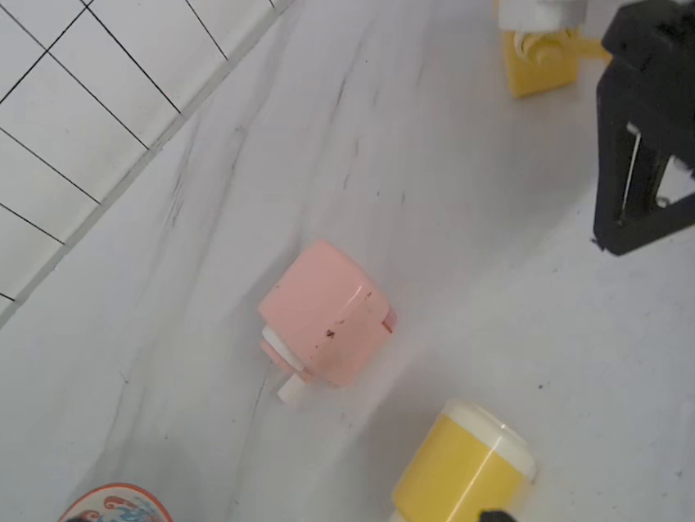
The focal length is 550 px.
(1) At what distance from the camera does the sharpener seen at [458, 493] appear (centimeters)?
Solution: 26.6 centimeters, roughly.
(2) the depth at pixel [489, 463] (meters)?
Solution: It's 0.267 meters away.
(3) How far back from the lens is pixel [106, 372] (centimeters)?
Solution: Roughly 44.2 centimeters.
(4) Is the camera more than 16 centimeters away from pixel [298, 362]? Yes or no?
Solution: yes
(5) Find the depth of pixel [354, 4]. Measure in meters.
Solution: 0.507 meters, roughly.
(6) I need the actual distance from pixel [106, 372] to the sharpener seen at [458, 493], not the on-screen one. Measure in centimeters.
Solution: Looks like 30.5 centimeters.
